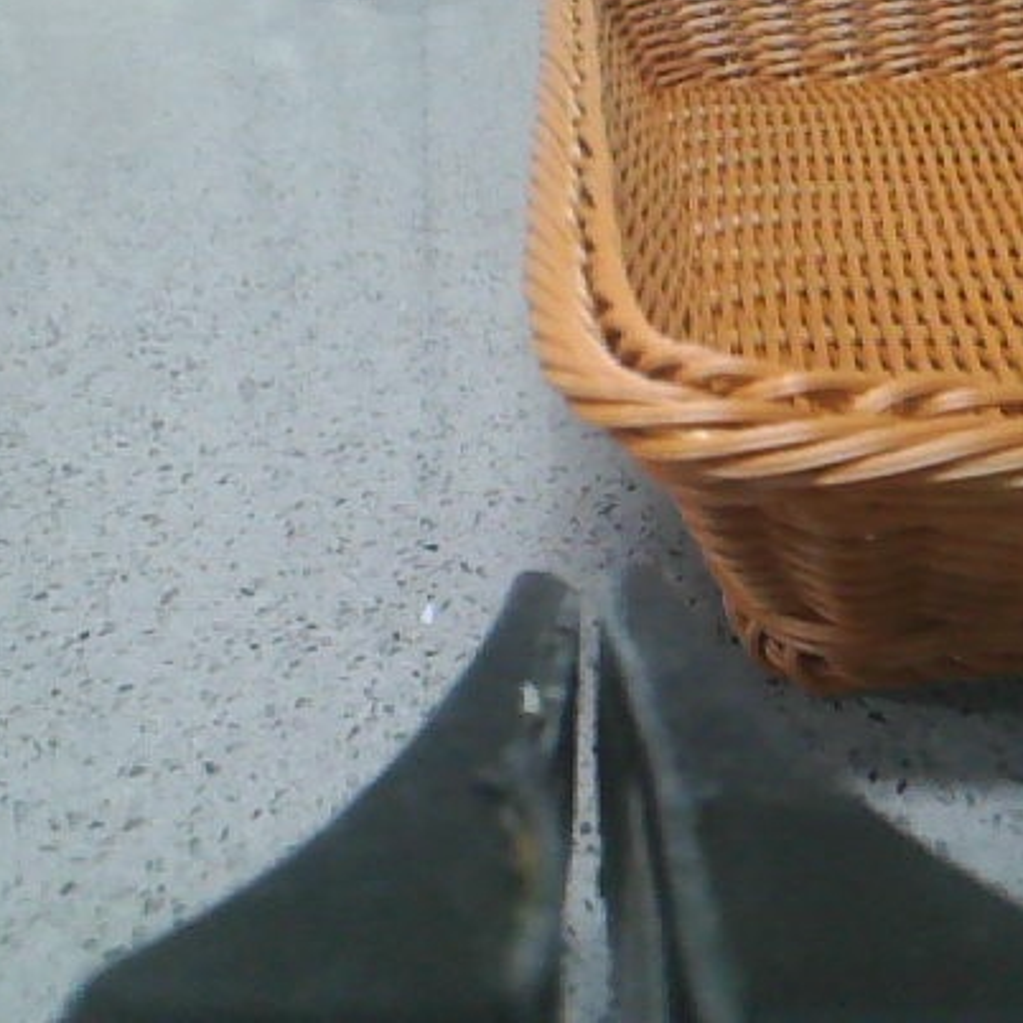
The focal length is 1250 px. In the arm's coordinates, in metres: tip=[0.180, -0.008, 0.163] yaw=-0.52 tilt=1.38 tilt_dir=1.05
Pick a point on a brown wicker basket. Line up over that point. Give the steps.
Brown wicker basket: pixel (963, 441)
Spot straight below the gripper: below the picture
Gap right in the picture: about 0.045 m
Gap up in the picture: about 0.037 m
Picture right, in the arm's axes = (cos(yaw), sin(yaw)) = (cos(-0.52), sin(-0.52)) = (0.868, -0.497)
Picture up, in the arm's axes = (-sin(yaw), cos(yaw)) = (0.497, 0.868)
Move = gap right * picture right + gap up * picture up = 0.045 * (0.868, -0.497) + 0.037 * (0.497, 0.868) = (0.057, 0.010) m
Goal = tip + move = (0.180, -0.008) + (0.057, 0.010) = (0.237, 0.002) m
Length of the move = sqrt(0.057^2 + 0.010^2) = 0.058 m
Lined up to begin with (within 0.02 m)? 0.058 >= 0.02, so no
